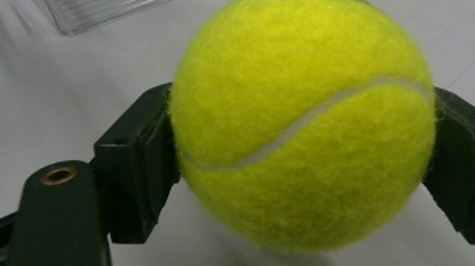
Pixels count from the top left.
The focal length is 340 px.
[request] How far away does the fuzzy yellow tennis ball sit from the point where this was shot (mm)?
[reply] 53mm
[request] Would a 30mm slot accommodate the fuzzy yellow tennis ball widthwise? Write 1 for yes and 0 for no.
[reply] 0
